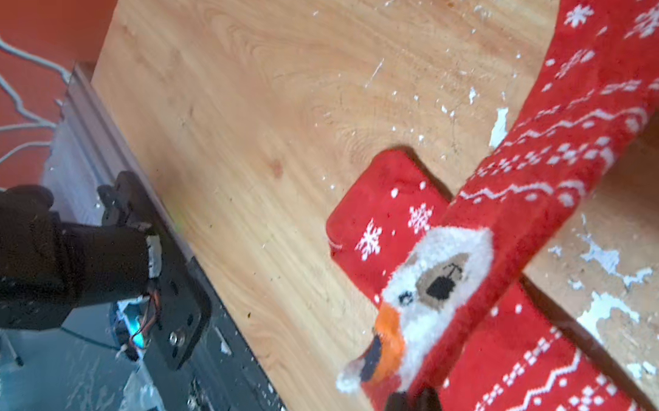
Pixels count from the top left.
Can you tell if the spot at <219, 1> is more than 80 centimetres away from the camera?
No

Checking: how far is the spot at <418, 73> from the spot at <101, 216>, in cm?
42.1 centimetres

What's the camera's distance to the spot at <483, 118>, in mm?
207 millimetres

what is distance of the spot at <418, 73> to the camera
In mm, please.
236 millimetres

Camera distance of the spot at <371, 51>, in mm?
262 millimetres

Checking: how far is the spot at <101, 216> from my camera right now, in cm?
52.0 centimetres

